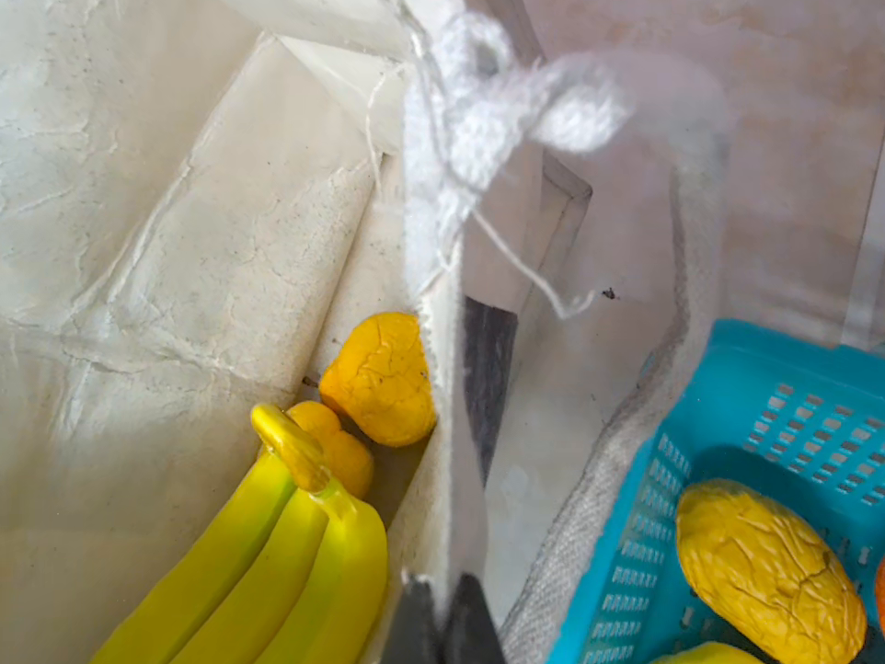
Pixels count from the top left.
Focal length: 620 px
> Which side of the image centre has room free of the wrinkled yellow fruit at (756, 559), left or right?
Left.
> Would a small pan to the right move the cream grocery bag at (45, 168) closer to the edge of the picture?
Yes.
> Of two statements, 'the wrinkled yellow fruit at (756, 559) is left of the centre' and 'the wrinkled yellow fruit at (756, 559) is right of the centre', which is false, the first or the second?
The first.
